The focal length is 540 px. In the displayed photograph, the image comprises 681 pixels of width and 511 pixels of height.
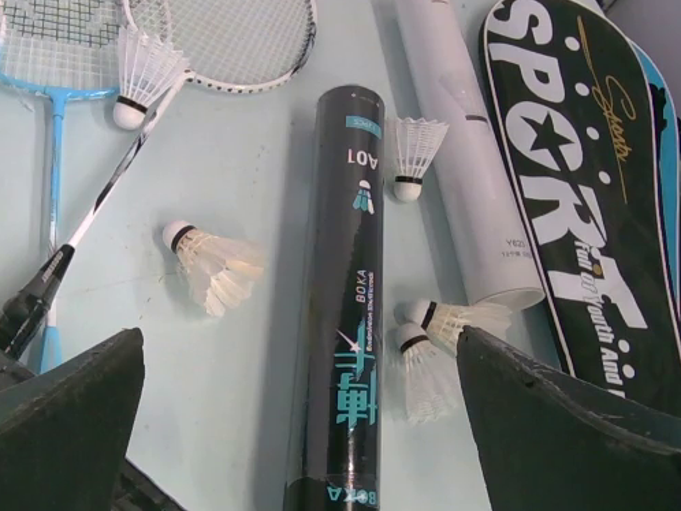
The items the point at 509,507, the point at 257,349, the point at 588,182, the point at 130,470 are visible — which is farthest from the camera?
the point at 588,182

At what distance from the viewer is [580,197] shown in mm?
604

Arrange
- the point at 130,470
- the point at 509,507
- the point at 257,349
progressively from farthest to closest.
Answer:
the point at 257,349
the point at 130,470
the point at 509,507

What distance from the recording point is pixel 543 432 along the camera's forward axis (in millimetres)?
98

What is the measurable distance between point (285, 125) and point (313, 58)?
10.5cm

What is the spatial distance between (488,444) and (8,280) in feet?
1.215

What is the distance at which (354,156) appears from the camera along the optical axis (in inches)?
18.04

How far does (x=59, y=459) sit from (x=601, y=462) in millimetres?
92

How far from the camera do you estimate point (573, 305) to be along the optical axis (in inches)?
20.41

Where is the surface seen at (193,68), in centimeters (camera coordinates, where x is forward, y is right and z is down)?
(51.8, -14.3, -18.1)

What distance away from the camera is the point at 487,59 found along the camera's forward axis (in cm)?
65.7

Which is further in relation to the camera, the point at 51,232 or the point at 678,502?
the point at 51,232

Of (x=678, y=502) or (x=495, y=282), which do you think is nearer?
(x=678, y=502)

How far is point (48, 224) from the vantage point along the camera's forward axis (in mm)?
400

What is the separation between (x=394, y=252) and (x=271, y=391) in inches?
7.12

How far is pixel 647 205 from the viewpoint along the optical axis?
0.644 metres

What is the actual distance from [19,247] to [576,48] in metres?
0.695

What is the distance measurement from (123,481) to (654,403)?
453 millimetres

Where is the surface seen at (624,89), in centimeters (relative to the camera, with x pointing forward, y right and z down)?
(71.4, 36.3, -21.2)

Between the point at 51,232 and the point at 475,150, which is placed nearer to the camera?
the point at 51,232

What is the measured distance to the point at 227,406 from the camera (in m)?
0.391

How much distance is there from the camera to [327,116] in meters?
0.483

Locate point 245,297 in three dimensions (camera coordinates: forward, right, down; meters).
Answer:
(0.429, -0.077, 0.034)
